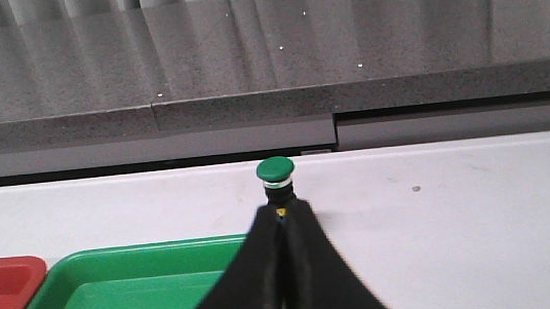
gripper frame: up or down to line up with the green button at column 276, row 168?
down

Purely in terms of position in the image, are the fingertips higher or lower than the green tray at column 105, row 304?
higher

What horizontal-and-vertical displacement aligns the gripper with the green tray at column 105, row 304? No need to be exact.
16 centimetres left; 27 centimetres down

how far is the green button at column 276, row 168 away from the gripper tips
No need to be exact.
36 centimetres

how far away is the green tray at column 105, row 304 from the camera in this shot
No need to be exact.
47 centimetres

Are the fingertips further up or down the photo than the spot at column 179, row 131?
down

